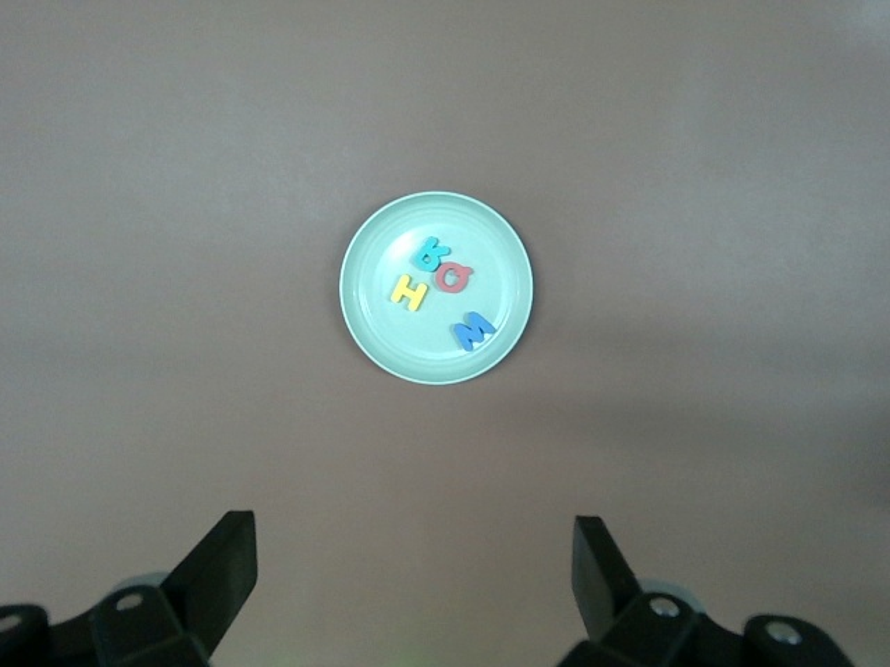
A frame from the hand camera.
- my fingertips and the mint green plate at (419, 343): how far apart, in mm? A rough figure will do. Leave out the unit.
= 425
